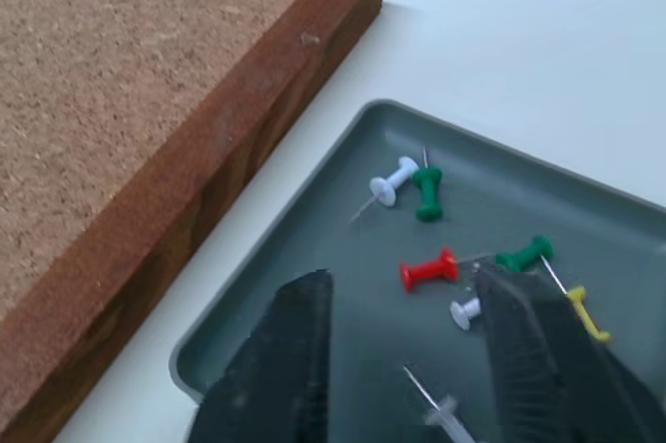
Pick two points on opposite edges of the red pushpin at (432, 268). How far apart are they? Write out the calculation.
True size ≈ 1.5 cm
Opposite edges: (401, 276), (457, 262)
Size in the image = √((457 - 401)² + (276 - 262)²) = 58 px
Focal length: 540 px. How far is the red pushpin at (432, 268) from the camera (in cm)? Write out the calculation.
Depth = focal length × true size / size in the image = 540 × 1.5 / 58 = 14.0 cm
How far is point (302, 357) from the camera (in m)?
0.069
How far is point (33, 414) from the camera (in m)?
0.104
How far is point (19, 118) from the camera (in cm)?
14.6
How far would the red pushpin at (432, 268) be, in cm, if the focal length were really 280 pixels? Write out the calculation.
Depth = focal length × true size / size in the image = 280 × 1.5 / 58 = 7.2 cm
